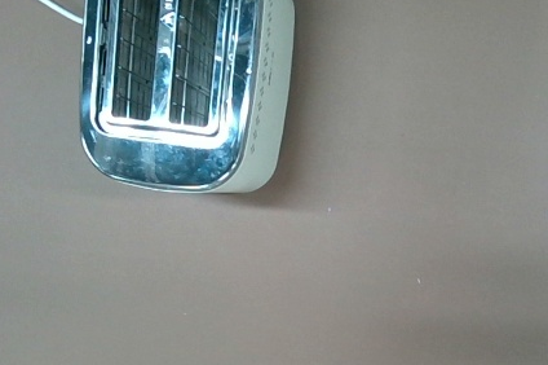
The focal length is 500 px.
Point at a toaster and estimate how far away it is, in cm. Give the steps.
Position in the image: (190, 21)
Edges: (83, 60), (290, 68)
Size in pixels = √((290 − 83)² + (68 − 60)²) = 207 px
True size ≈ 20.4 cm
Distance = focal length × true size ÷ size in pixels = 500 × 20.4 ÷ 207 = 49.3 cm
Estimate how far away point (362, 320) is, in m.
0.630
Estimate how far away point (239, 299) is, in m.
0.637
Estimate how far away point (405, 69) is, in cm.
58.9
